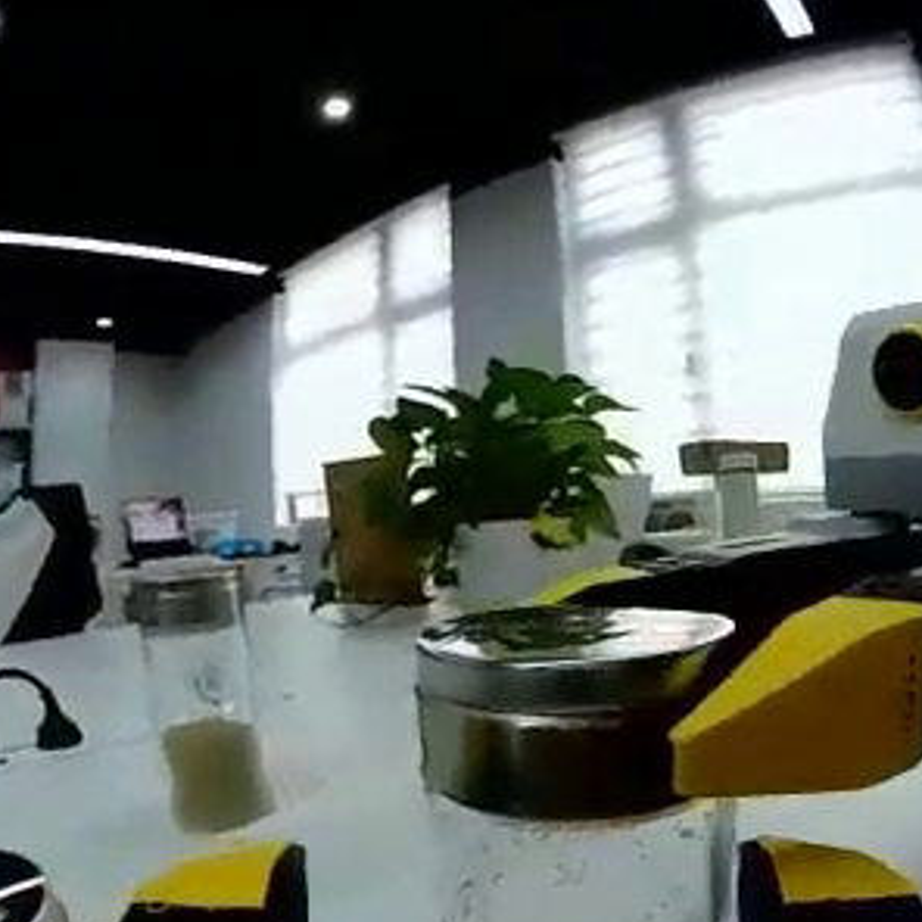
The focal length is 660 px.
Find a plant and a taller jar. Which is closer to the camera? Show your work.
Plant: at (518, 450), depth ≈ 88.6 cm
Taller jar: at (580, 870), depth ≈ 8.5 cm
Depths: 8.5 < 88.6
Closer to the camera: taller jar
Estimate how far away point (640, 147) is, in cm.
241.7
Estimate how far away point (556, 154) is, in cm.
264.4
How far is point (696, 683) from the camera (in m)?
0.089
